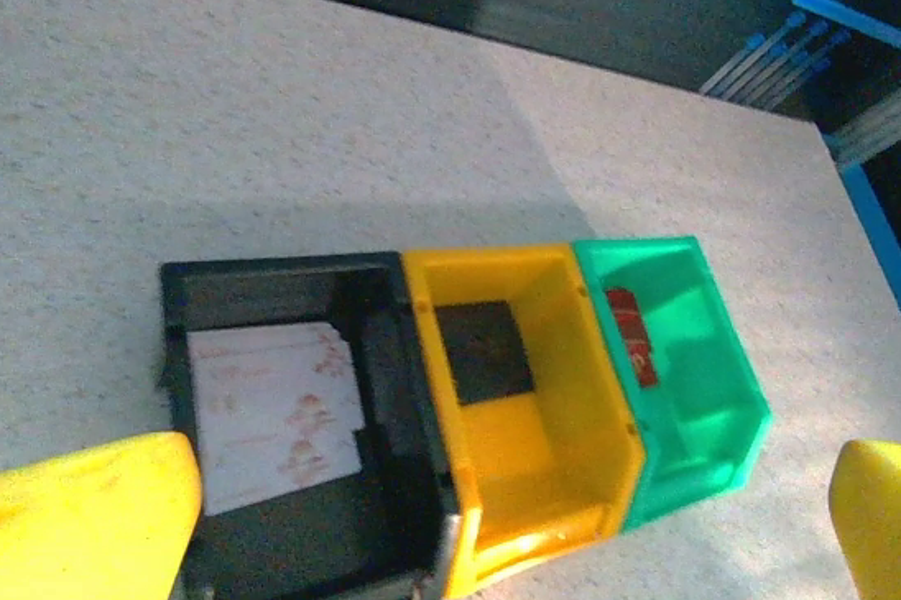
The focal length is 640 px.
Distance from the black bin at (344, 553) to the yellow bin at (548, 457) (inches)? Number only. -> 5.7
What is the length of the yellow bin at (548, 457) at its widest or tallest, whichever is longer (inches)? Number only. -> 7.0
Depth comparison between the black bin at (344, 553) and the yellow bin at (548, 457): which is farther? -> yellow bin
